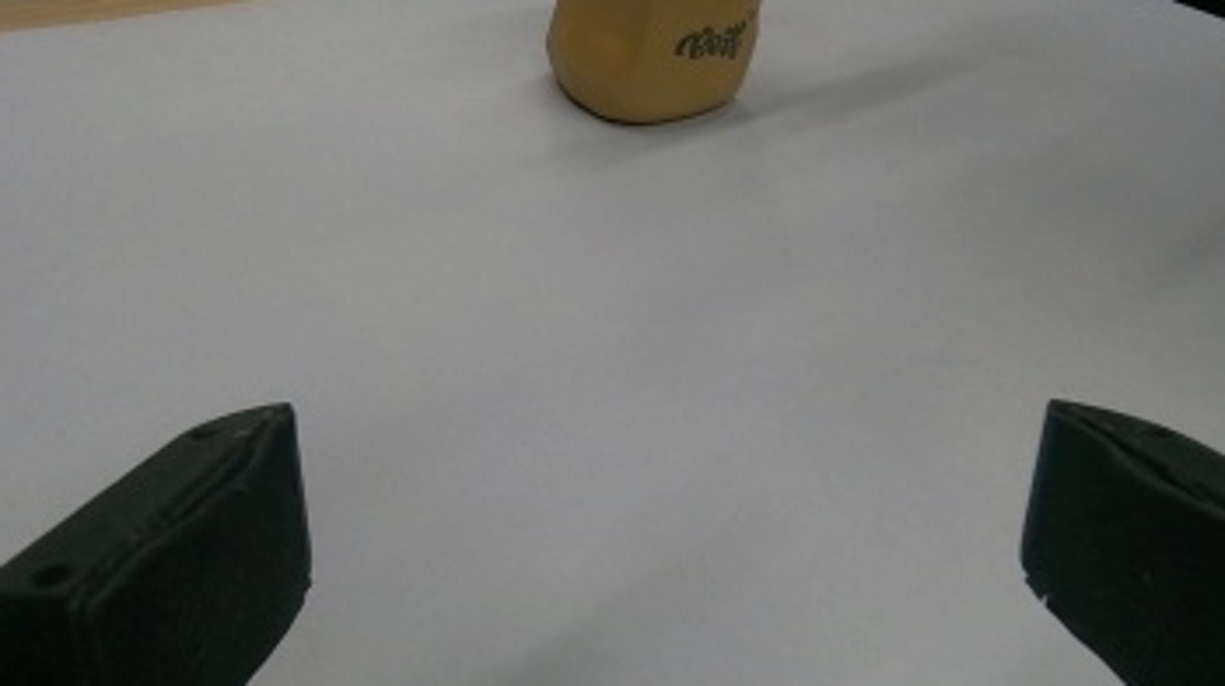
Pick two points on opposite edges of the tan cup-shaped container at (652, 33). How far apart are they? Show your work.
Real size ≈ 8.2 cm
Edges: (547, 43), (754, 43)
Apparent size = 754 - 547 = 207 px
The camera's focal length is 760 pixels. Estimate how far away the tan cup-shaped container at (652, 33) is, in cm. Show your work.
Distance from the camera = focal length · real size / apparent size = 760 · 8.2 / 207 = 30.1 cm
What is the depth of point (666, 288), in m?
0.235
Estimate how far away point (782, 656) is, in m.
0.155
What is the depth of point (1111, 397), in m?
0.220
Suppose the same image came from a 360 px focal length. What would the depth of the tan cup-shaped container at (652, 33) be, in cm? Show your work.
Distance from the camera = focal length · real size / apparent size = 360 · 8.2 / 207 = 14.3 cm
